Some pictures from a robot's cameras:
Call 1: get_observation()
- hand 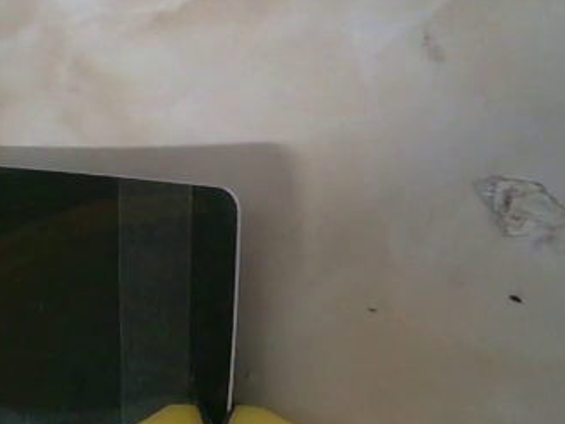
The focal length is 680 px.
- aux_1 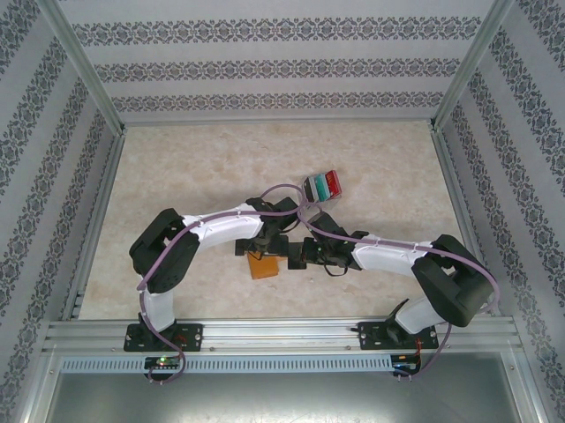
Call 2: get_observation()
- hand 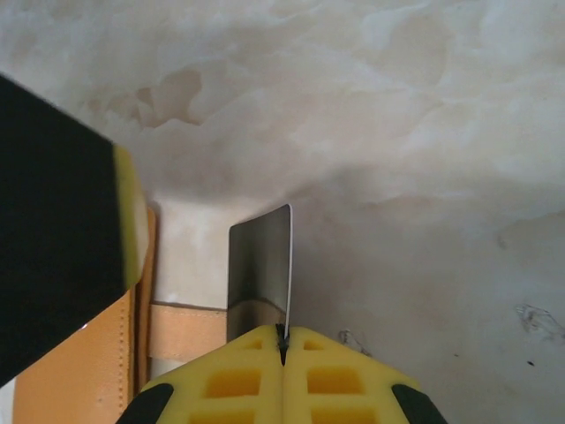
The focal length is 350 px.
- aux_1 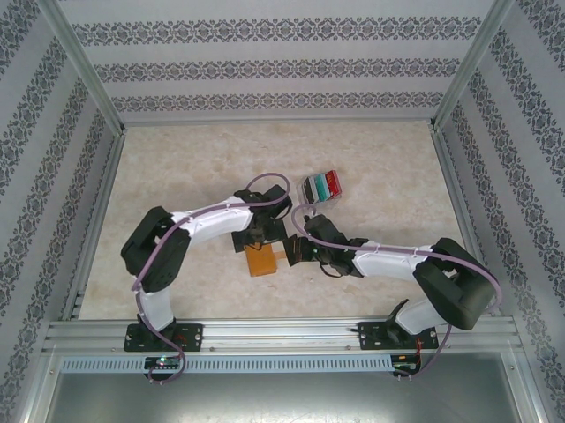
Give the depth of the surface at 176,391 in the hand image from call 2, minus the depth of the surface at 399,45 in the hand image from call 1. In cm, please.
-2.4 cm
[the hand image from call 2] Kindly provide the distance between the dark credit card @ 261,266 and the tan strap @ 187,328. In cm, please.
4.9 cm
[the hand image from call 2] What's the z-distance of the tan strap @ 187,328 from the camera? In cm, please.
13.9 cm
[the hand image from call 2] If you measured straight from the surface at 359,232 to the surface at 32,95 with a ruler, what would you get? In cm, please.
9.2 cm
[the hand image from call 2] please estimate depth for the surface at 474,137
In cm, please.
10.2 cm
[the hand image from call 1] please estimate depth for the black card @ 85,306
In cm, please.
10.1 cm
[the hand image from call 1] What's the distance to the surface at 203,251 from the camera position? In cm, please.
9.5 cm
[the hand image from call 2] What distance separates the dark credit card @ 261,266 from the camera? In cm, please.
11.5 cm
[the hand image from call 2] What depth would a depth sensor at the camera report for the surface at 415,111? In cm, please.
11.1 cm
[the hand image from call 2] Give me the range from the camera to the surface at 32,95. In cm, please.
6.6 cm
